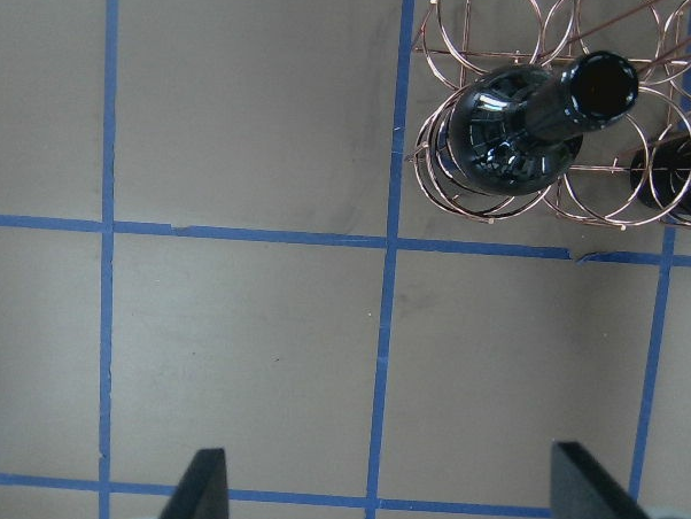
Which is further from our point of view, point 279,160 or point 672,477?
point 672,477

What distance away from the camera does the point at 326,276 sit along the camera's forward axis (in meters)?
0.463

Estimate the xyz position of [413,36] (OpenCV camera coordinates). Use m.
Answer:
(0.056, -0.185, 0.437)

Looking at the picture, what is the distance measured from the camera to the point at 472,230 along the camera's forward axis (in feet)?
1.495

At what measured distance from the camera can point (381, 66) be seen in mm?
440

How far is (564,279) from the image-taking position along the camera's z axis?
1.508 ft

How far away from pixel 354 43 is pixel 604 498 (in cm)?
40.0

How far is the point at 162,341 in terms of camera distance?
47.2 cm

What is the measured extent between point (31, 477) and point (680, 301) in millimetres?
606

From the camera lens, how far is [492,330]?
466mm

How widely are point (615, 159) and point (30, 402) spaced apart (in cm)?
55.6

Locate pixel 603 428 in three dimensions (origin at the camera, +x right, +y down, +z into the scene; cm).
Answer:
(23.2, 15.3, 47.6)

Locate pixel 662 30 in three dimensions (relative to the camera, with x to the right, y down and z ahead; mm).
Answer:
(257, -186, 424)

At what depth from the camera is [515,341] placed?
0.467 m

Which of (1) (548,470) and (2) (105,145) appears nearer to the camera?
(2) (105,145)

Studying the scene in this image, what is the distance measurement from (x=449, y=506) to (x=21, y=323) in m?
0.420

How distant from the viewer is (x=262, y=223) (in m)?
0.458

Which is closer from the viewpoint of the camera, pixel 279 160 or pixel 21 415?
pixel 279 160

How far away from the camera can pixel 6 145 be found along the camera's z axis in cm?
45.2

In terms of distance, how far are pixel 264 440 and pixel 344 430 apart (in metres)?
0.073

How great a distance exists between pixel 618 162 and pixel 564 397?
210 mm
